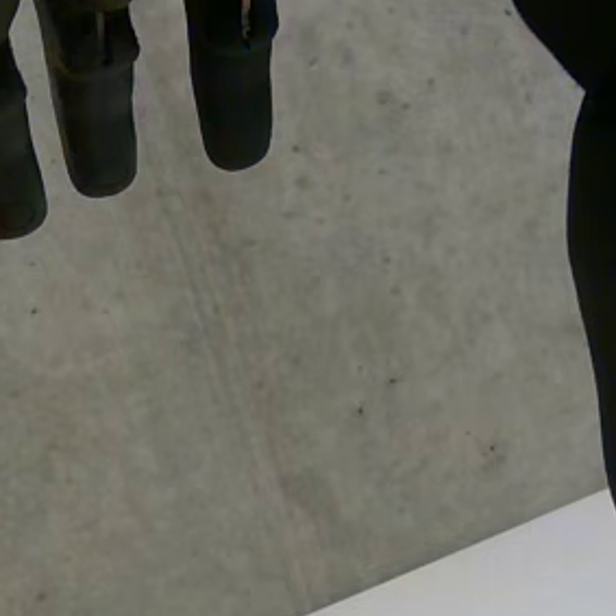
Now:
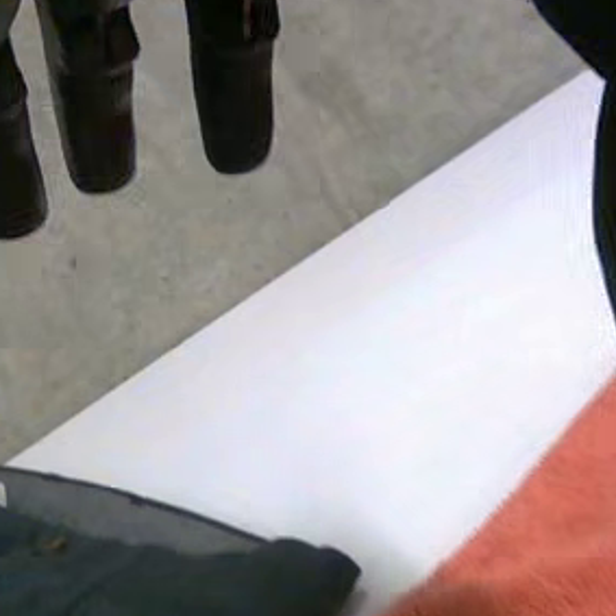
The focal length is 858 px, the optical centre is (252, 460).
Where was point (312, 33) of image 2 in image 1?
[299, 446]
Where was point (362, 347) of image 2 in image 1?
out of view
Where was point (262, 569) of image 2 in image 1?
out of view
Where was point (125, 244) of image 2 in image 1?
[92, 590]
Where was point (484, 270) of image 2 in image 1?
out of view
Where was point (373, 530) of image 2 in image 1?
out of view
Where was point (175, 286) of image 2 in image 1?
out of view
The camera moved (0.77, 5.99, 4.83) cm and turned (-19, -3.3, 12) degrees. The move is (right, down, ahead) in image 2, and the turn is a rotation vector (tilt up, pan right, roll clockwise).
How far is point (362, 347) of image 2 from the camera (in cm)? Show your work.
In image 1: out of view, so can't triangulate
Depth by eye ≈ 48.7 cm
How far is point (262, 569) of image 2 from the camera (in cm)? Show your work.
In image 1: out of view, so can't triangulate
Depth by eye ≈ 31.9 cm
